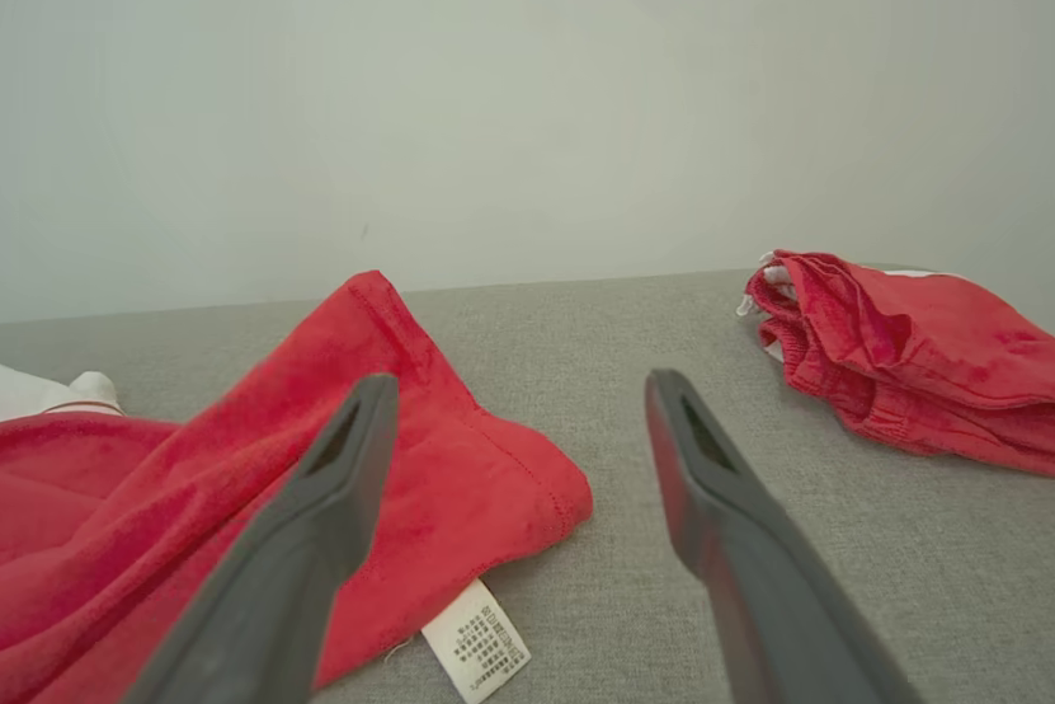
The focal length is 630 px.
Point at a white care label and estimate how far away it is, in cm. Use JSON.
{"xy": [471, 636], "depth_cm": 20.6}
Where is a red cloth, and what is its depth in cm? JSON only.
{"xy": [945, 379], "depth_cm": 25.7}
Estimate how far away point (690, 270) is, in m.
0.647
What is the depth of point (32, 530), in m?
0.221
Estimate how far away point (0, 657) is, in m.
0.177
